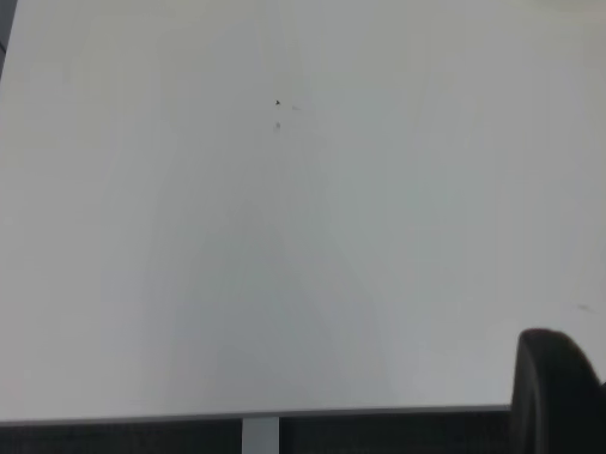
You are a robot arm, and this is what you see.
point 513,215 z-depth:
516 mm
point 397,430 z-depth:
1300 mm
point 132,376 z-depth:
488 mm
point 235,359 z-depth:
488 mm
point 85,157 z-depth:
559 mm
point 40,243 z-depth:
532 mm
